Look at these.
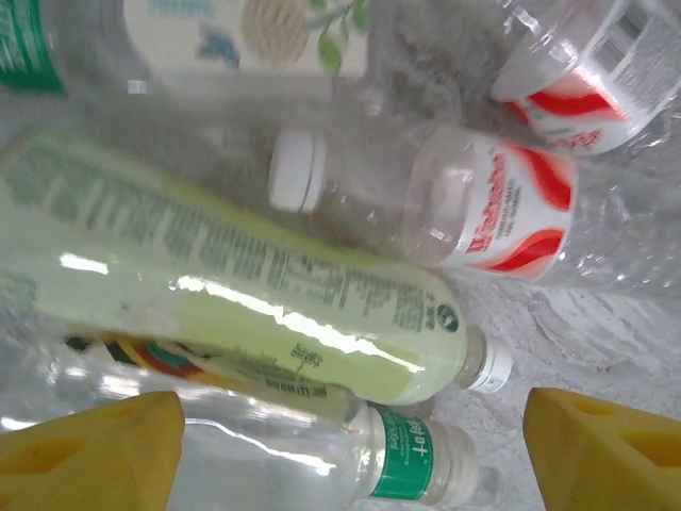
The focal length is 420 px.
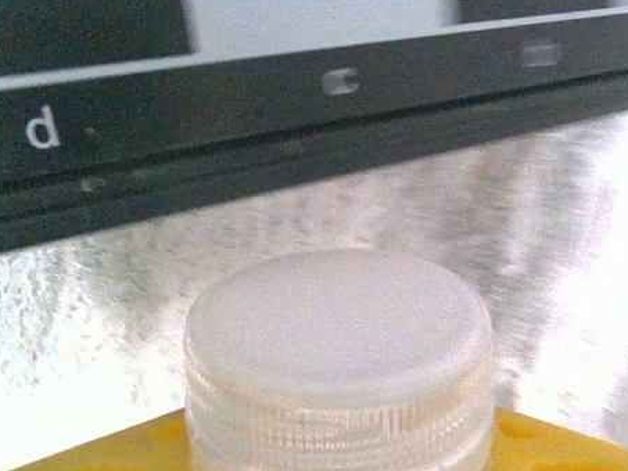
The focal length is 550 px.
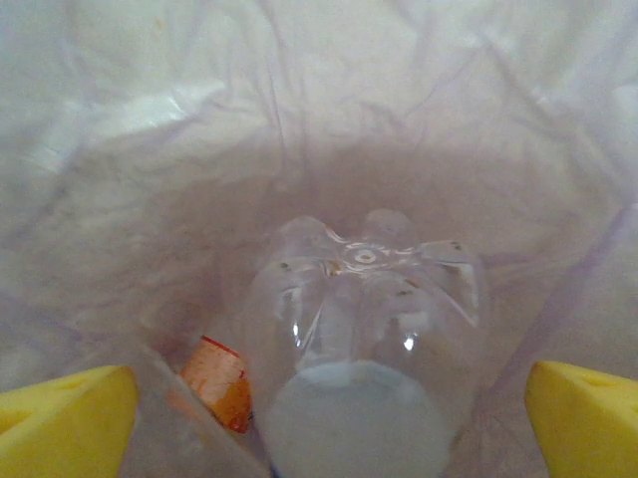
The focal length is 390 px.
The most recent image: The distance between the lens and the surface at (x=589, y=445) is 7.2 centimetres.
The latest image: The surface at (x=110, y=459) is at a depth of 8.3 centimetres.
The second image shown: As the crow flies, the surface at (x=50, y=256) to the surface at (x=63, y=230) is 4.3 centimetres.
